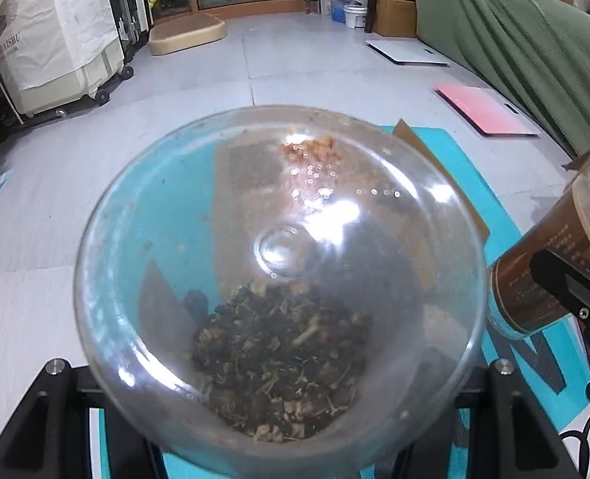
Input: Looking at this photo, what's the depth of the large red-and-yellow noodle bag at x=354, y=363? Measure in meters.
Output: Not in this picture
Input: How long would a straight line from the surface at x=36, y=235 to the surface at x=364, y=22 be? Measure in meters.
Output: ~1.505 m
Input: What's the as-the-crow-flies distance from the surface at x=68, y=183 to the surface at x=153, y=30? Measure in meters.
Output: ~1.224 m
Input: At which pixel can you see a tea jar, and how far away, in meters?
Output: x=280, y=272, 0.070 m
